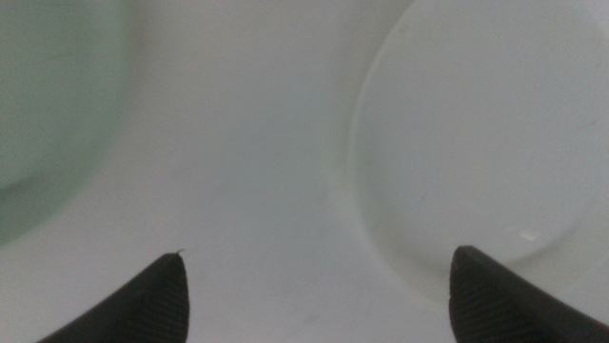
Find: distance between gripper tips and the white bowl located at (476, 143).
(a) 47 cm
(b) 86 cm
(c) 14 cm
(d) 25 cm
(c) 14 cm
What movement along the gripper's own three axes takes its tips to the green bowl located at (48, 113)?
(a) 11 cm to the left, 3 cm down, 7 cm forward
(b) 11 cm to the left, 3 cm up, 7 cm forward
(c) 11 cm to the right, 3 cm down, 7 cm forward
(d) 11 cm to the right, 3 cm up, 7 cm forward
(b) 11 cm to the left, 3 cm up, 7 cm forward
